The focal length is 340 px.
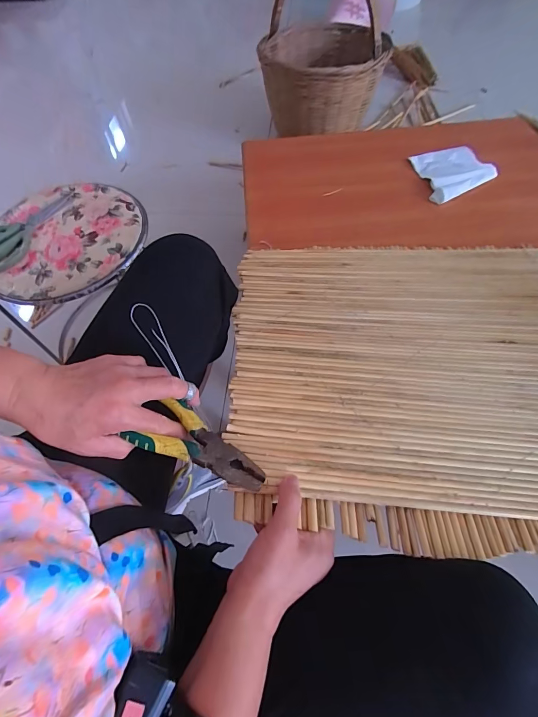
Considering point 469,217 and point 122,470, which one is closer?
point 122,470

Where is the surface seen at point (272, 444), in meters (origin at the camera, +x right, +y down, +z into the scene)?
(0.004, 0.088, 0.349)

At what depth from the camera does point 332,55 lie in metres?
1.24

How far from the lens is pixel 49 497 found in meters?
0.23

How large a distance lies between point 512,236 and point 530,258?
8.0 cm

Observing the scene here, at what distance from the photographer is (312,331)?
1.552 ft

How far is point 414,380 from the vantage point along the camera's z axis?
426 mm

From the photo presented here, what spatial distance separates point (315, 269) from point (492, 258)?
0.30 m

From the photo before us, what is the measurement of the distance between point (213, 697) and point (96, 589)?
0.349 ft

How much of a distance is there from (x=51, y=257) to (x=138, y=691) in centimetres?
58.2

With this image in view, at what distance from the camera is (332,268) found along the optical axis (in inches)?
22.70

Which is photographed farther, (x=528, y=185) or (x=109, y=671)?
(x=528, y=185)

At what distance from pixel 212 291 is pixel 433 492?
13.06 inches

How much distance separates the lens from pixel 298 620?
0.933 ft

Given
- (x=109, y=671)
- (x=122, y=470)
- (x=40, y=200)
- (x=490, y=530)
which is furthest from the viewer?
(x=40, y=200)

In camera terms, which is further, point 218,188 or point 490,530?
point 218,188

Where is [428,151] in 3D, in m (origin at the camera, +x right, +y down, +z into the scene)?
(0.362, -0.471, 0.769)

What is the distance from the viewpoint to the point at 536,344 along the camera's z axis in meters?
0.47

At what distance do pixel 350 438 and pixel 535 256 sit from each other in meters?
0.50

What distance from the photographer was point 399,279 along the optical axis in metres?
0.55

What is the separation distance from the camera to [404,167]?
75.9 cm

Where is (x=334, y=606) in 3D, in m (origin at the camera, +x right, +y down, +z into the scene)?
(0.056, 0.212, 0.290)

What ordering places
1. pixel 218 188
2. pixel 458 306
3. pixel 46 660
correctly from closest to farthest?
pixel 46 660 < pixel 458 306 < pixel 218 188
